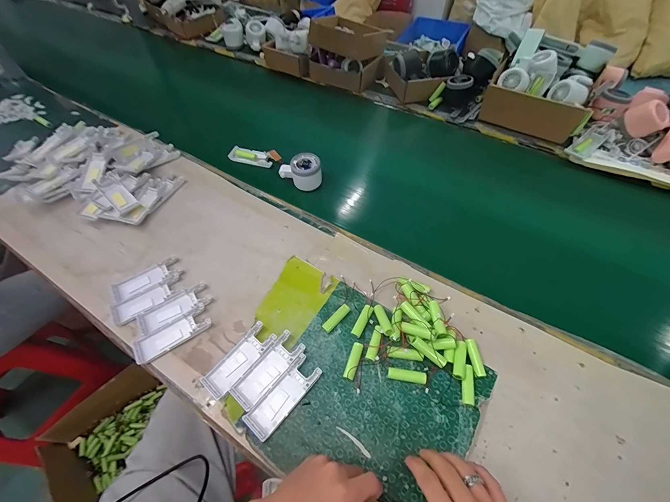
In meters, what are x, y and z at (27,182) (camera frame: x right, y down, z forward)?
(-0.612, -0.137, 0.601)

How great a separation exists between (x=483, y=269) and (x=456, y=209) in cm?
14.7

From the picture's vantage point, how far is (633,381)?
38.3cm

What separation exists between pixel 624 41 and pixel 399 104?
223.3 centimetres

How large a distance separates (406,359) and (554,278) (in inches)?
16.74

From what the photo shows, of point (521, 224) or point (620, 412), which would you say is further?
point (521, 224)

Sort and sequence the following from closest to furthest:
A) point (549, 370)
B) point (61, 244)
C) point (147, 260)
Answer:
point (549, 370) < point (147, 260) < point (61, 244)

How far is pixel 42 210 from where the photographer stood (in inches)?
22.73

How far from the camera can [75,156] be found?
61.5cm

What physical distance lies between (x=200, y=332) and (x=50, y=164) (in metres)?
0.517

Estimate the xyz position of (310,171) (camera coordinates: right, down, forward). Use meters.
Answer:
(-0.047, -0.155, 0.588)

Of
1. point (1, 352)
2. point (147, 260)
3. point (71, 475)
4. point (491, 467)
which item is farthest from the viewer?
point (71, 475)

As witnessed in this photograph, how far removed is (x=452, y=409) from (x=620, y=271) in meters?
0.457

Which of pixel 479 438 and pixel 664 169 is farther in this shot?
pixel 664 169

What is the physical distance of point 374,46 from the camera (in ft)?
2.488

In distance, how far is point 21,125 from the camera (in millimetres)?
775

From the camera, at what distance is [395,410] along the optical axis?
38.4 cm

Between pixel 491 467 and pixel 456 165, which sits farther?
pixel 456 165

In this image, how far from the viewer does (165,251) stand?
521 mm

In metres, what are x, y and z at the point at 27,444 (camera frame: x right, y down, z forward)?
(-0.869, 0.547, 0.855)

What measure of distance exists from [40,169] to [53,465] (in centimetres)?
81.0

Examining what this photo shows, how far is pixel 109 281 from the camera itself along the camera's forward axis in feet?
1.623

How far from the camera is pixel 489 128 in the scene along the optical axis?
69.2 cm
